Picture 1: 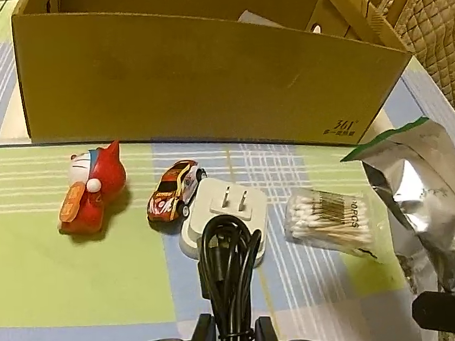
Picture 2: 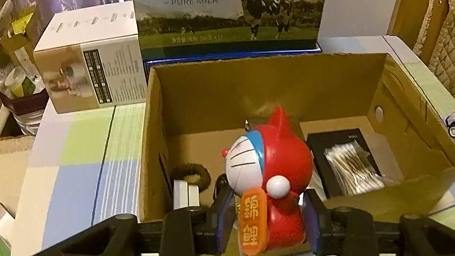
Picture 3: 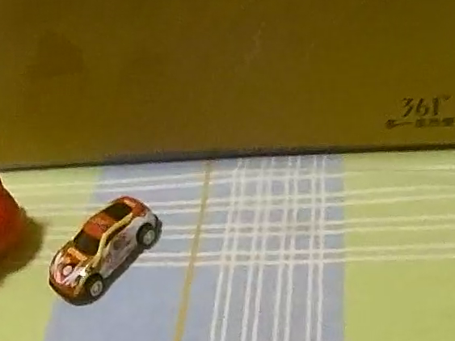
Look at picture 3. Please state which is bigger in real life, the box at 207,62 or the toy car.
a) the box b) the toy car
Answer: a
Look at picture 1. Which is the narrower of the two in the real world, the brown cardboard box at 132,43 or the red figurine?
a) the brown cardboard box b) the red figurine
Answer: b
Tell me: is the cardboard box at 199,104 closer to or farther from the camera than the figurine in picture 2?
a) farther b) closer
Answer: a
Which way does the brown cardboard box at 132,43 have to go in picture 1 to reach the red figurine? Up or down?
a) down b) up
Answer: a
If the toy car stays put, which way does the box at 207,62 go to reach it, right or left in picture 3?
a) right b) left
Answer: b
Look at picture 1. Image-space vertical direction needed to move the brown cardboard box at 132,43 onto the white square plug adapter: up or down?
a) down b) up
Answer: a
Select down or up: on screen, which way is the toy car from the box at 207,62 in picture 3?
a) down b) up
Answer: a
